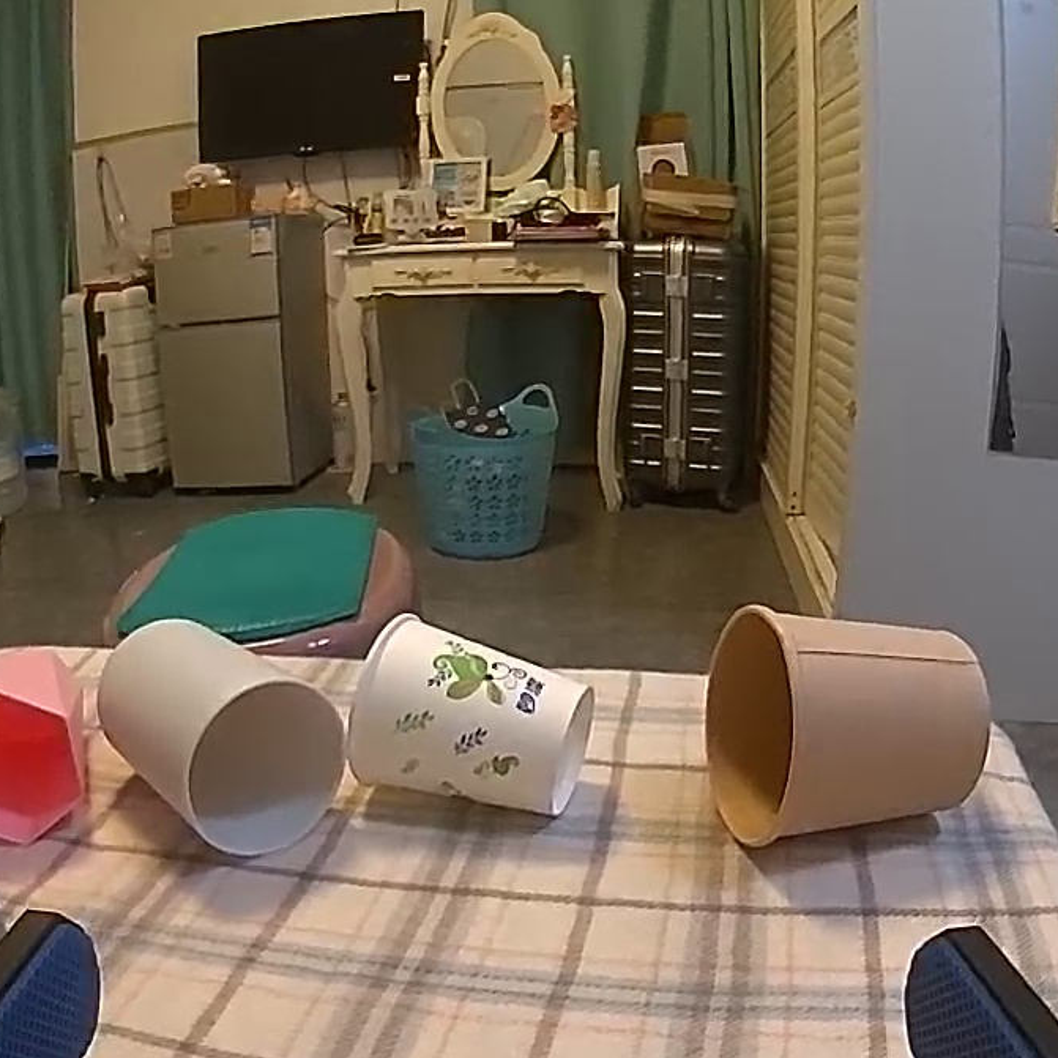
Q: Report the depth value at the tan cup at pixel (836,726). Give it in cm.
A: About 32.1 centimeters.
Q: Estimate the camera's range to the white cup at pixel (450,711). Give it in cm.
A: About 36.6 centimeters.
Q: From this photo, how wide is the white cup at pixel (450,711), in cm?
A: About 5.8 centimeters.
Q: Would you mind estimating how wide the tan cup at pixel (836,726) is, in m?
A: About 0.075 meters.
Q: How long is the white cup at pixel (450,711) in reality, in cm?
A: About 9.0 centimeters.
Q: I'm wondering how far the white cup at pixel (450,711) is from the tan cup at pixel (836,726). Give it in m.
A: About 0.142 meters.
